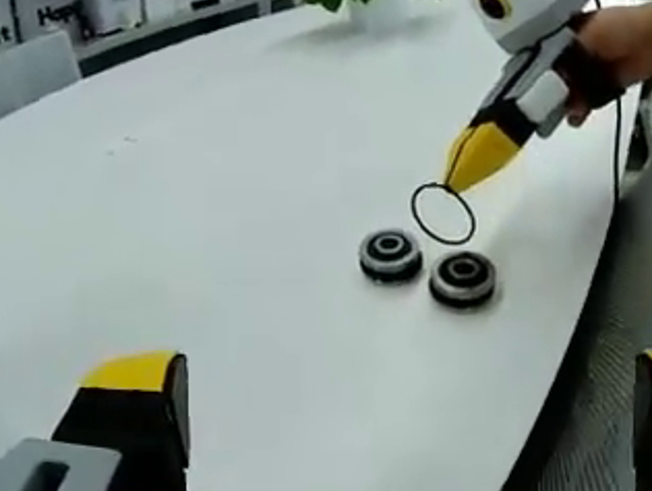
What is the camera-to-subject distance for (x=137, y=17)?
206.6cm

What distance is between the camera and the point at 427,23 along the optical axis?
37.91 inches

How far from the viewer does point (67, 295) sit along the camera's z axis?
1.104ft

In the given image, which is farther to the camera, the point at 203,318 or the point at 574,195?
the point at 574,195

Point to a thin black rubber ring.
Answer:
[441, 216]

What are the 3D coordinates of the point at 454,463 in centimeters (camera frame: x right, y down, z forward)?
(5.6, 11.1, 19.3)

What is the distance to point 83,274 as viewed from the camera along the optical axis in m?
0.357

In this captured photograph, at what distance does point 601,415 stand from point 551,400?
3.4 centimetres

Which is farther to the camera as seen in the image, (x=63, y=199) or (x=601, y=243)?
(x=63, y=199)

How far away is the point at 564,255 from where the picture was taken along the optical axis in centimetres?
28.7

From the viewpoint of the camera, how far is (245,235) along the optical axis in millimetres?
372

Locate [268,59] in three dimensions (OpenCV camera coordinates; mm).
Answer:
(-133, -377, 851)

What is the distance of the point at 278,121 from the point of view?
1.851 ft

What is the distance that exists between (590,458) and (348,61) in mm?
737

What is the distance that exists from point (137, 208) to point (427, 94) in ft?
1.331

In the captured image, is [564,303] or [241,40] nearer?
[564,303]

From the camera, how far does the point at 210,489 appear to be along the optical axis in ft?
0.659

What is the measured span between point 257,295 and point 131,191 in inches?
9.80
